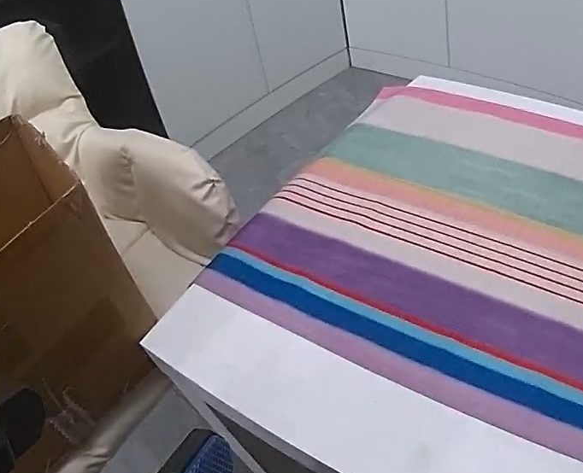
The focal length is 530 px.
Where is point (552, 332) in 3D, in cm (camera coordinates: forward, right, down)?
(38.5, 21.0, 7.8)

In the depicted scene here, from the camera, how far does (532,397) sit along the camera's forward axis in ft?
1.149

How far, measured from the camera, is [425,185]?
55.8 cm

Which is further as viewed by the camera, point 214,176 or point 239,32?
point 239,32

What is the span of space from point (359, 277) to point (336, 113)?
122.6 centimetres

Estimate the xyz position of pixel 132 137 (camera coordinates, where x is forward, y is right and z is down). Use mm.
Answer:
(662, -212, -129)

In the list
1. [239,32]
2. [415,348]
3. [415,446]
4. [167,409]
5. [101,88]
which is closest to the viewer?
[415,446]

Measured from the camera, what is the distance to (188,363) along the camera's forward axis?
46.8 centimetres

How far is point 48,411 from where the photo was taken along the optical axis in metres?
0.446

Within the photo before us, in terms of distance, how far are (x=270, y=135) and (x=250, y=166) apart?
0.158 meters

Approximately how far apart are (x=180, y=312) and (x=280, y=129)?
3.949 feet

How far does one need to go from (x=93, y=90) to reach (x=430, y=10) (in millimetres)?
984

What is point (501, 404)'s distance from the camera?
355mm

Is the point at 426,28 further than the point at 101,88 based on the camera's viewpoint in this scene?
Yes

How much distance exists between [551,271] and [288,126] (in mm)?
1297

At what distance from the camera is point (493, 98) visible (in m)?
0.661

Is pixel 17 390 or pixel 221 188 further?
pixel 221 188

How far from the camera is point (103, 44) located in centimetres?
122.6

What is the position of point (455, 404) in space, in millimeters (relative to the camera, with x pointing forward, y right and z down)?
(367, 119, 126)

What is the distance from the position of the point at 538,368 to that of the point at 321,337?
7.19 inches

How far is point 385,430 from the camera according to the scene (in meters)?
0.368

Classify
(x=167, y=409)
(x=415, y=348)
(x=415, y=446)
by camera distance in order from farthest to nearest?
(x=167, y=409), (x=415, y=348), (x=415, y=446)

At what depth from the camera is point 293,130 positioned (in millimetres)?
1622
